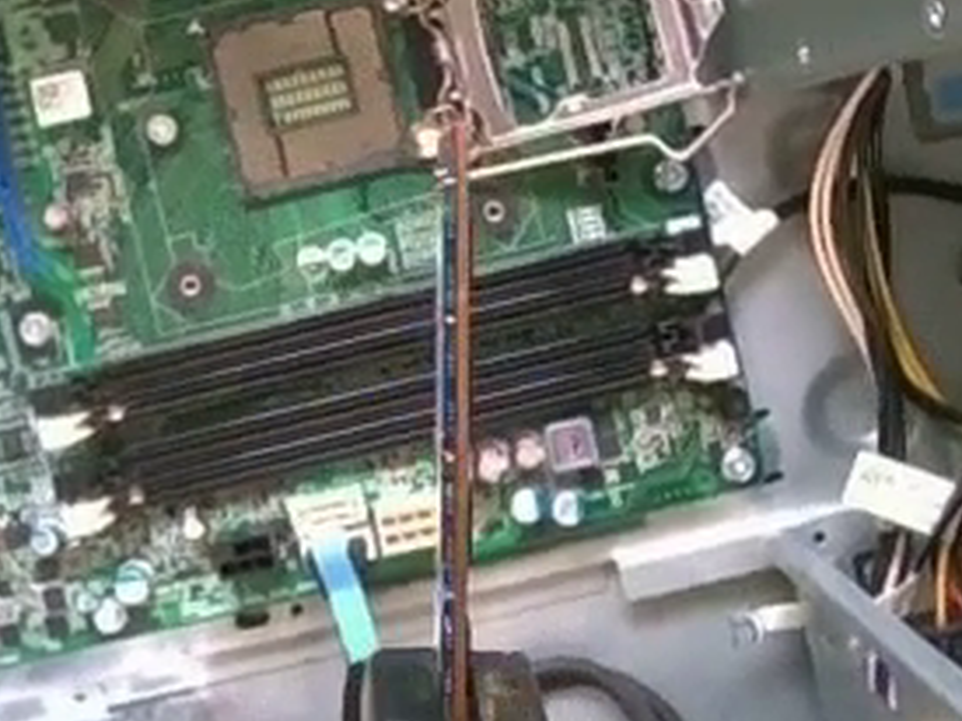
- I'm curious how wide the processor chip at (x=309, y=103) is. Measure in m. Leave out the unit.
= 0.039
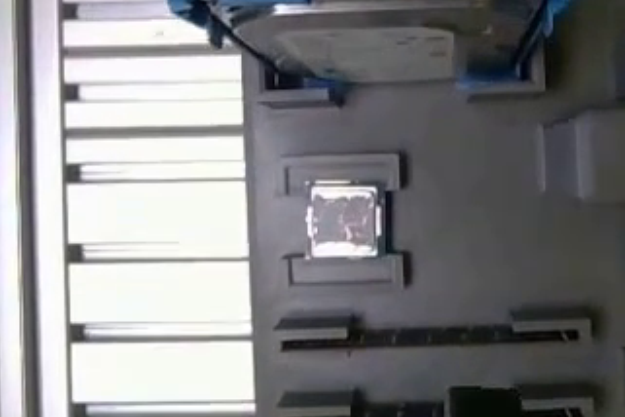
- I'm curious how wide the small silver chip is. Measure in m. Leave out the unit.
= 0.035
